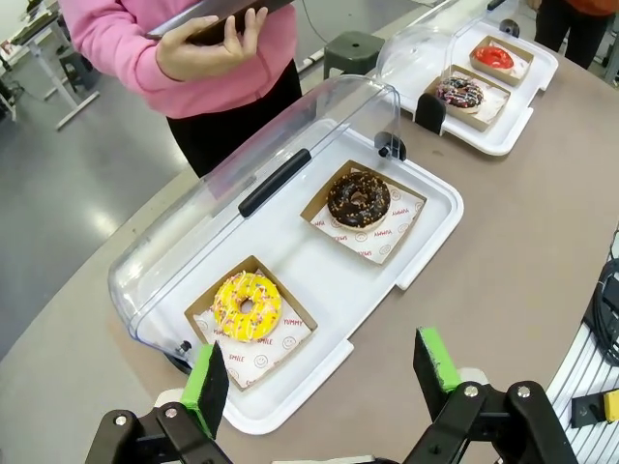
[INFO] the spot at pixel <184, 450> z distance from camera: 0.076 m
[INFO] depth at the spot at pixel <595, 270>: 0.430 m
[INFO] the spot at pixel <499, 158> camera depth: 0.548 m
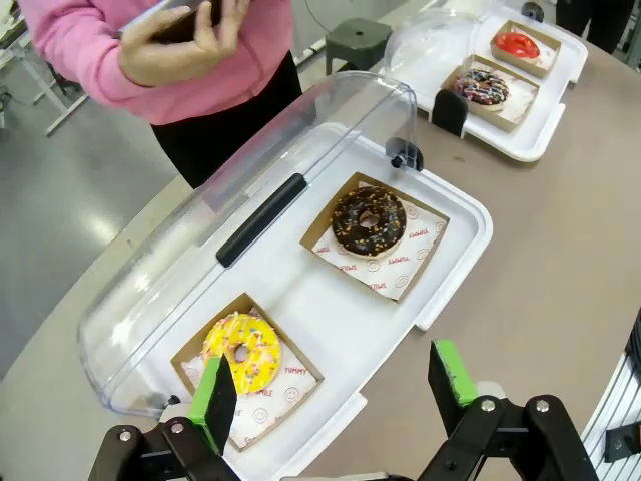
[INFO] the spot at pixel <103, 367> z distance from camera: 0.252 m
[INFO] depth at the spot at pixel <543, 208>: 0.449 m
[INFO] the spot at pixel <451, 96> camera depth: 0.471 m
